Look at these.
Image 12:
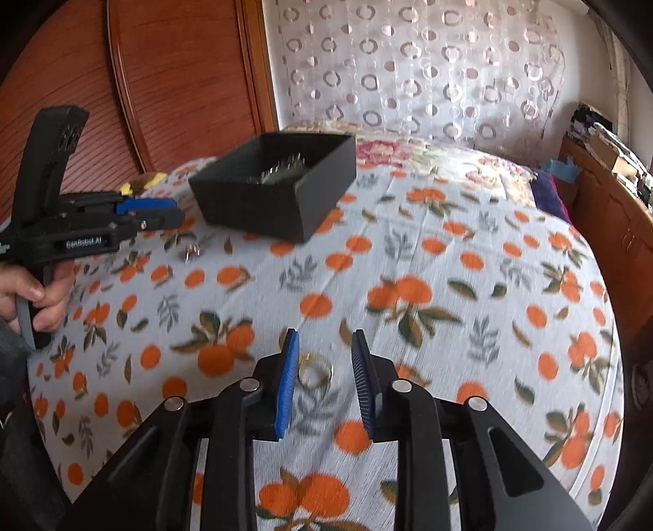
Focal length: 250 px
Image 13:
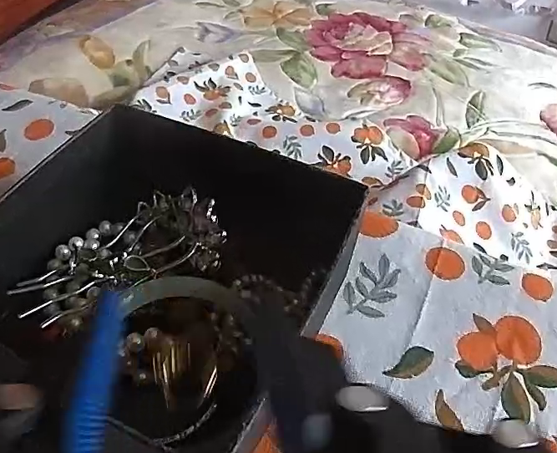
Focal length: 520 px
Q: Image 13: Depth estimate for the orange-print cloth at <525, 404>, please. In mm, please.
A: 200 mm
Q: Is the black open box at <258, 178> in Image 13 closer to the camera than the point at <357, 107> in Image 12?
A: Yep
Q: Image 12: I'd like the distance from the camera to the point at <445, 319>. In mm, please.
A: 149 mm
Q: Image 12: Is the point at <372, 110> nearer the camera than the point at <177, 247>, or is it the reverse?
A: The point at <177, 247>
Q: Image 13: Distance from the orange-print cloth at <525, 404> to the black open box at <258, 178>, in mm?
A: 157 mm
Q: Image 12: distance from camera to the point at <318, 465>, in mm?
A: 100 mm
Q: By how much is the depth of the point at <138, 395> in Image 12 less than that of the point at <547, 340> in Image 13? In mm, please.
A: 98 mm
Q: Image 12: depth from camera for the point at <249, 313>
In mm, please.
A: 167 mm
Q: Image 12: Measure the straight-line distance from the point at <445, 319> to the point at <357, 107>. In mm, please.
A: 2126 mm
